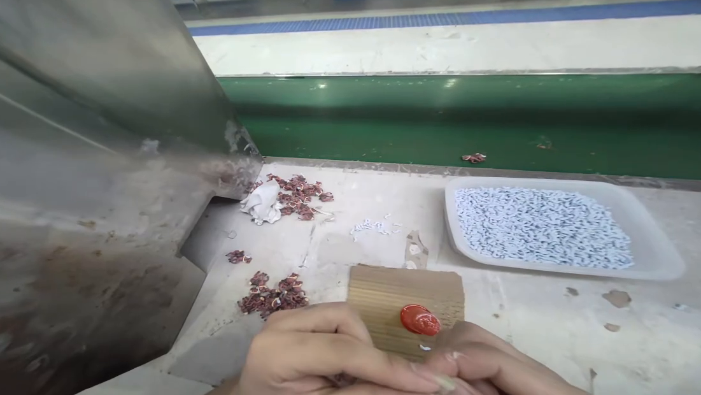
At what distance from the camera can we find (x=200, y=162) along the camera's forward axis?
0.696 feet

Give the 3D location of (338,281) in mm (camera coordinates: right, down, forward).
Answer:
(-16, 152, 266)

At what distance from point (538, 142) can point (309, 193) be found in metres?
0.45

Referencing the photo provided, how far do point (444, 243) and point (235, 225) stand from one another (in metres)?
0.32

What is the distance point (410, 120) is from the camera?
0.49 meters

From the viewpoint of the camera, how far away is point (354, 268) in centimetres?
27.6

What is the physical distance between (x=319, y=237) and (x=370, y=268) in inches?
3.60

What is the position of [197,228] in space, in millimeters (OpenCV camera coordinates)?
(-260, 68, 299)

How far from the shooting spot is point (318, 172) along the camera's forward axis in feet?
1.23

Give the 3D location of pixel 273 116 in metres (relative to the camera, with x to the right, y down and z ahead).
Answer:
(-0.190, -0.263, 0.487)

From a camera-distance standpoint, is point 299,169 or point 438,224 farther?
point 299,169

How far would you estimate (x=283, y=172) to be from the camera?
14.43 inches

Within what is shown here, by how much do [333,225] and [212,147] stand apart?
8.57 inches

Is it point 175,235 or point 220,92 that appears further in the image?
point 220,92

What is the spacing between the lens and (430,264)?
0.29m

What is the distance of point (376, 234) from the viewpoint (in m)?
0.31

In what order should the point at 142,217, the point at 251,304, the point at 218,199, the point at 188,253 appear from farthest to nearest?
the point at 218,199 > the point at 188,253 > the point at 251,304 > the point at 142,217

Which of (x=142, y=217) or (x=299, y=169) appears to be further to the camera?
(x=299, y=169)

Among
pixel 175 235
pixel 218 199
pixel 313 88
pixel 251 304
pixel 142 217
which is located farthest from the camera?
pixel 313 88

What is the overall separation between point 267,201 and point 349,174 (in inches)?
6.35

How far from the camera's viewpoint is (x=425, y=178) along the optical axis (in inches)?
14.92

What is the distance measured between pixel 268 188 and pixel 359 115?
346mm

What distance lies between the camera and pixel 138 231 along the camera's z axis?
0.15 metres
